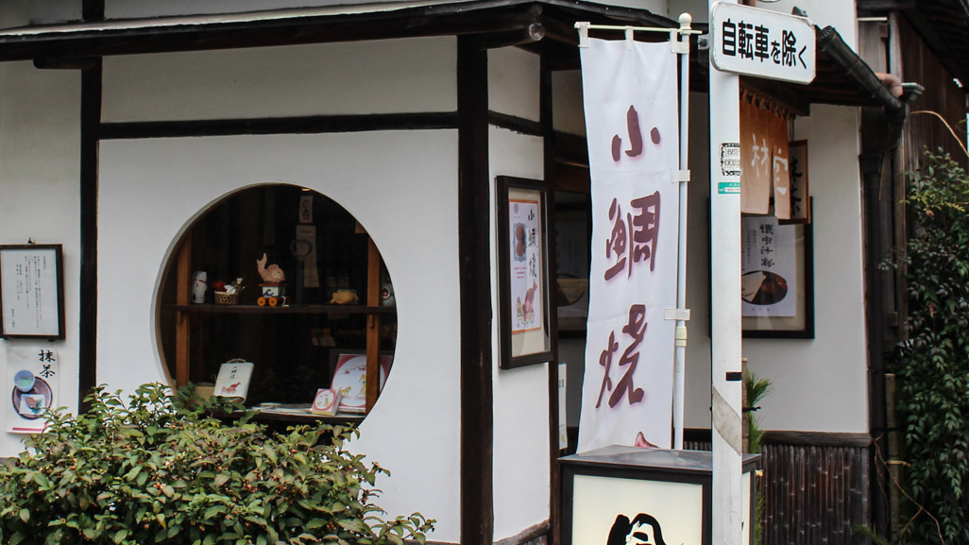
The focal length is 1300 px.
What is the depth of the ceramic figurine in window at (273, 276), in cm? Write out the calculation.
Edges: (266, 253), (267, 305)
Real size ≈ 32.8 cm
Size in pixels = √((267 - 266)² + (305 - 253)²) = 52 px
Distance = focal length × real size / size in pixels = 1300 × 32.8 / 52 = 820.0 cm
